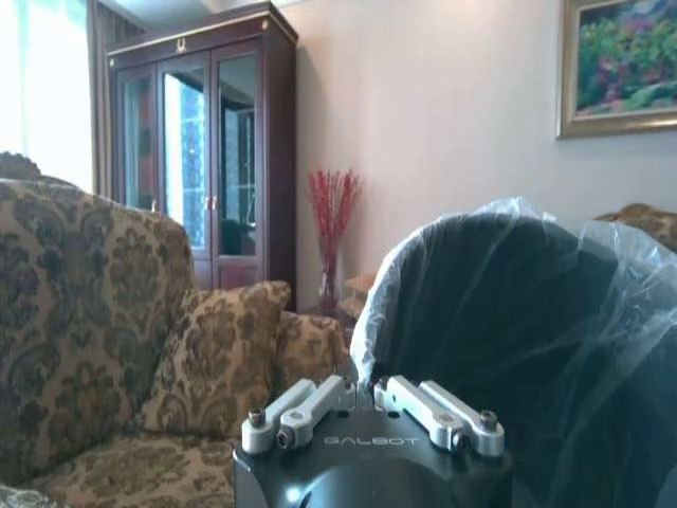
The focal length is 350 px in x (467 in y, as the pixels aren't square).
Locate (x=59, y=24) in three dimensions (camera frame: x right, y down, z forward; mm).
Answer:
(-2194, -1337, 2680)

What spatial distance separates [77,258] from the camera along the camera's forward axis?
0.987m

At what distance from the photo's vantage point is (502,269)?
0.831ft

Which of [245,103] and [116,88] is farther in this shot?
[116,88]

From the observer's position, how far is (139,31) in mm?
3197

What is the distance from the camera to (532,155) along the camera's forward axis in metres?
2.179

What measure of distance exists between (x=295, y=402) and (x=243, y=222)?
2.413 meters

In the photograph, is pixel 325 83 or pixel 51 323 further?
pixel 325 83

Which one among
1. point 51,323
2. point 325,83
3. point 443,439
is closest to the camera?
point 443,439

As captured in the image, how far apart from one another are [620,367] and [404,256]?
0.155 meters

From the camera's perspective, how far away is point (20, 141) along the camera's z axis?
2.457 m

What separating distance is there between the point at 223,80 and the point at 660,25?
270.5cm

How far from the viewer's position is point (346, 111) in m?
2.601

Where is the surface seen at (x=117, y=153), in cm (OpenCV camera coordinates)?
(-190.0, -63.8, 291.2)

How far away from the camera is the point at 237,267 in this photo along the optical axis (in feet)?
8.098

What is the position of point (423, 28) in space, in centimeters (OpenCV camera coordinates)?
(57.3, -117.8, 238.1)

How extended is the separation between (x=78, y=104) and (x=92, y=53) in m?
0.340

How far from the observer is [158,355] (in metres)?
1.154

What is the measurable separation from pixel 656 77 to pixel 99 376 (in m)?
2.853

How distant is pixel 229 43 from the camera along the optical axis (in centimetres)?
242.9

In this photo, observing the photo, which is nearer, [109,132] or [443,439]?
[443,439]

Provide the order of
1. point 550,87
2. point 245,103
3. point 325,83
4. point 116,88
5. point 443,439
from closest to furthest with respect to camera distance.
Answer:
point 443,439 < point 550,87 < point 245,103 < point 325,83 < point 116,88

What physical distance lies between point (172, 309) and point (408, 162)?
1750 millimetres
